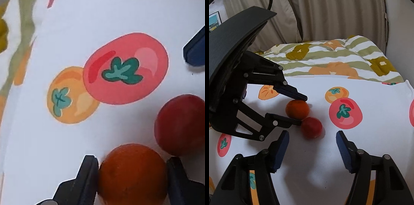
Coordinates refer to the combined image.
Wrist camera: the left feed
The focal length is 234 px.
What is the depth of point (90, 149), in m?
0.148
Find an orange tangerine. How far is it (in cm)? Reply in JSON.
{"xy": [133, 187], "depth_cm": 10.0}
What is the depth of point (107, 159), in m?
0.113
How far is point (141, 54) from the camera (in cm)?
16.6
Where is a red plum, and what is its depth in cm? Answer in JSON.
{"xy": [186, 124], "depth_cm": 11.1}
